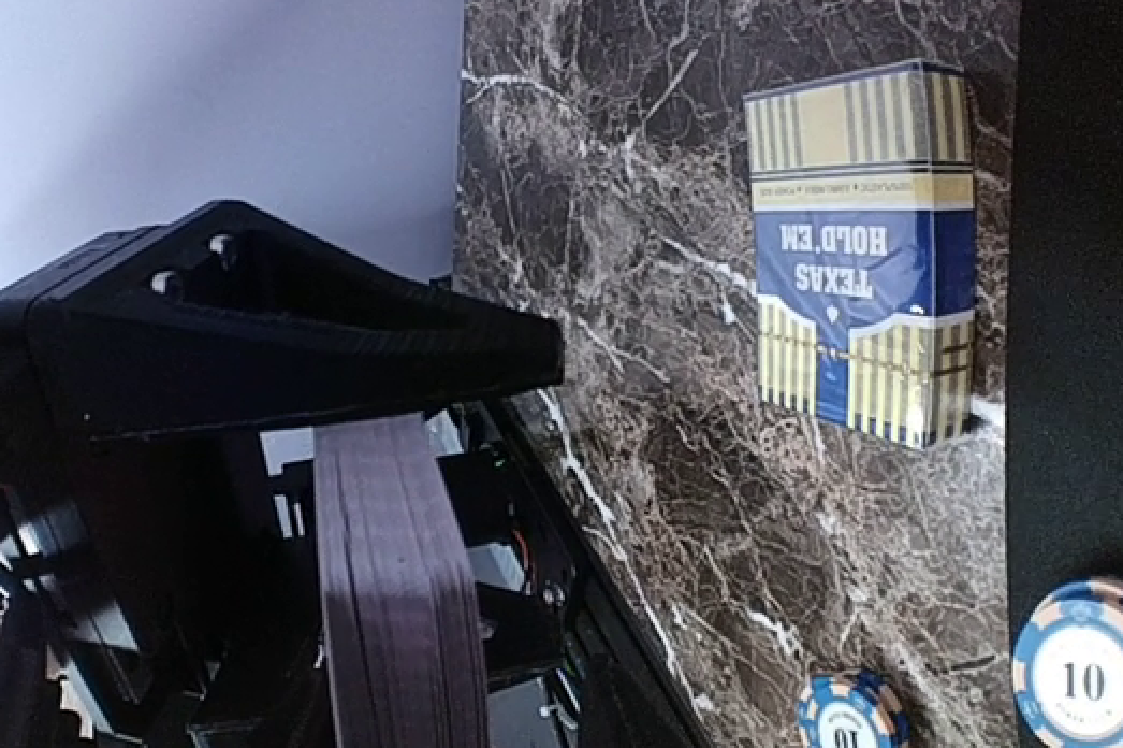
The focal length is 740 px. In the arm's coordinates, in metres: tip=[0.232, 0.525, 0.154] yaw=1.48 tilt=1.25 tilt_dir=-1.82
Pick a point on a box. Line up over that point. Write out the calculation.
Box: at (859, 157)
Spot straight below the gripper: (463, 699)
Error right in the picture: about -0.053 m (measured parallel to the ground, though from here the point appears right of the landing spot)
Error up in the picture: about 0.070 m
Picture right, in the arm's axes = (cos(yaw), sin(yaw)) = (cos(1.48), sin(1.48)) = (0.091, 0.996)
Picture up, in the arm's axes = (-sin(yaw), cos(yaw)) = (-0.996, 0.091)
Move = error right * picture right + error up * picture up = -0.053 * (0.091, 0.996) + 0.070 * (-0.996, 0.091) = (-0.075, -0.046) m
New position = tip + move = (0.232, 0.525) + (-0.075, -0.046) = (0.157, 0.479) m
Distance to move = sqrt((-0.075)^2 + (-0.046)^2) = 0.088 m
Already lined up (within 0.02 m)? 0.088 >= 0.02, so no
